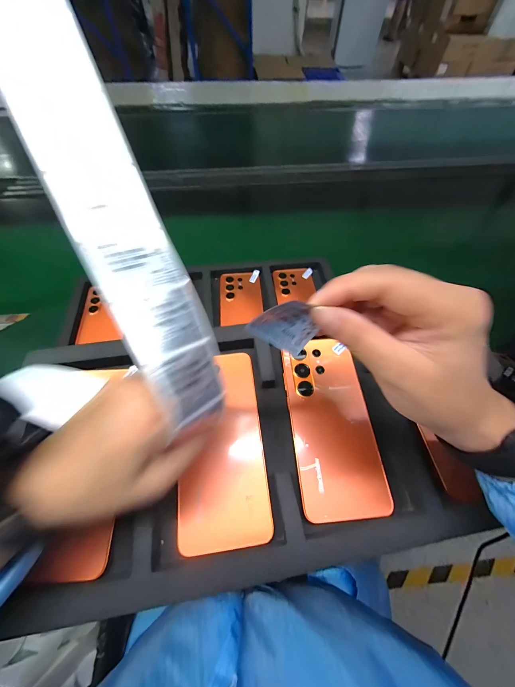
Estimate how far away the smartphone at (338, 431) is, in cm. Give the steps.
Edge pixels: (321, 338), (350, 522)
Physical size across the line of sight ≈ 18.2 cm
Apparent size = sqrt((350 - 321)^2 + (522 - 338)^2) = 186 px
Focal length ≈ 260 px
Depth = focal length * physical size / apparent size = 260 * 18.2 / 186 = 25.4 cm
